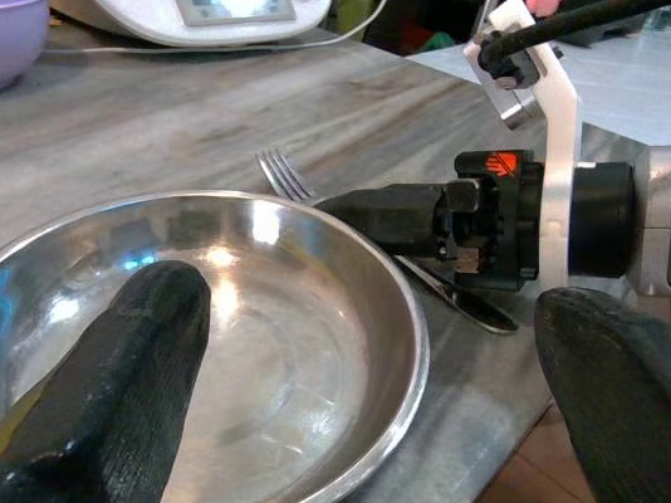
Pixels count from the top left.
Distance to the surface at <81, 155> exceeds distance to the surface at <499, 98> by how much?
roughly 11.5 centimetres
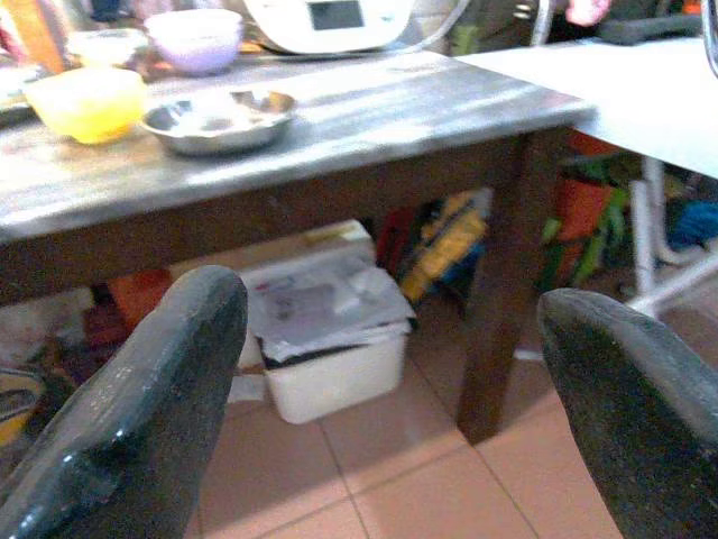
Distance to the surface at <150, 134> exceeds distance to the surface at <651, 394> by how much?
roughly 41.0 centimetres
